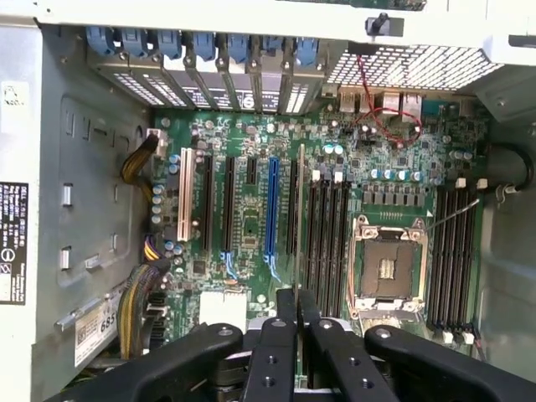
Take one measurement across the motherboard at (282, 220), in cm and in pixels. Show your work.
Actual size: about 31.8 cm
Endpoints: (150, 220), (480, 221)
Size in pixels = sqrt((480 - 150)^2 + (221 - 220)^2) = 330 px
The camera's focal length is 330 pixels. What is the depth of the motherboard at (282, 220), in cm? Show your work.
Depth = focal length * actual size / size in pixels = 330 * 31.8 / 330 = 31.8 cm
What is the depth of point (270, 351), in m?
0.091
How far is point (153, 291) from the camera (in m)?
0.316
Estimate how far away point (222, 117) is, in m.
0.312
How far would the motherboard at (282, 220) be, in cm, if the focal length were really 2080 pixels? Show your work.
Depth = focal length * actual size / size in pixels = 2080 * 31.8 / 330 = 200.4 cm
